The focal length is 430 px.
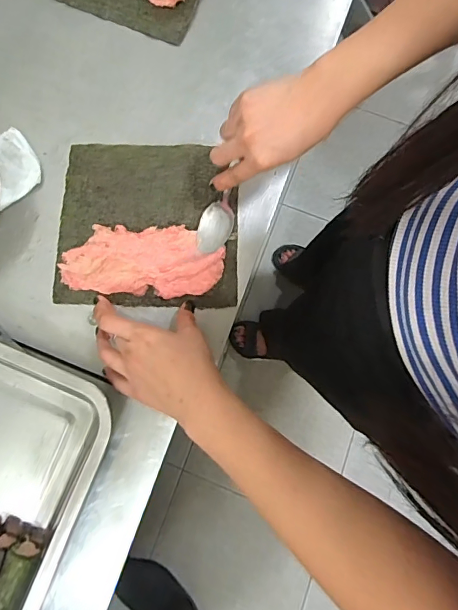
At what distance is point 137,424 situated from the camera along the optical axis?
0.470 meters

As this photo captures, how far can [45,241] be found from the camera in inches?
18.43

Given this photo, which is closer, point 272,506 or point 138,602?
point 272,506

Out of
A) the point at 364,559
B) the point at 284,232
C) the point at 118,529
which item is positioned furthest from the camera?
the point at 284,232

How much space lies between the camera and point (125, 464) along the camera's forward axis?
1.527 feet

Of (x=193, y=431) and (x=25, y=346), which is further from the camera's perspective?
(x=25, y=346)

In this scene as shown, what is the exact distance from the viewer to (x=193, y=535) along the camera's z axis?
48.77 inches

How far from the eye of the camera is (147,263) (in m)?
0.454

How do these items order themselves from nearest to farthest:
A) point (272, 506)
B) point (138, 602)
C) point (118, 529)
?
point (272, 506), point (118, 529), point (138, 602)

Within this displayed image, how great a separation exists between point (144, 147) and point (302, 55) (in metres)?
0.228

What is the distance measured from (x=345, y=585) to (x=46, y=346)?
1.079 feet

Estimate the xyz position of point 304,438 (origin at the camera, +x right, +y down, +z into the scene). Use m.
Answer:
(0.192, 0.326, 1.227)

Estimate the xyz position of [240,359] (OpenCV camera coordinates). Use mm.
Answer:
(26, 133, 1249)

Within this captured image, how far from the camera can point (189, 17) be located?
18.90 inches

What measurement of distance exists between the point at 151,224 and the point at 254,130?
17.4cm

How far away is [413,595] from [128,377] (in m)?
0.253

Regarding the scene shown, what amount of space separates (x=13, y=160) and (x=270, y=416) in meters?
0.957

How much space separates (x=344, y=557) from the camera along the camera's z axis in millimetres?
306

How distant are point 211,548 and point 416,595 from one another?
3.500 ft

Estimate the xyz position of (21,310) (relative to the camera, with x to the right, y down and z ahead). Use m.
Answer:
(-0.222, 0.001, 0.458)

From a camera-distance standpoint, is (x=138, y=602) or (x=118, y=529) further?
(x=138, y=602)

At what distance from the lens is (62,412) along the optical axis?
0.459 meters

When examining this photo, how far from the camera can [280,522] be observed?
13.11 inches
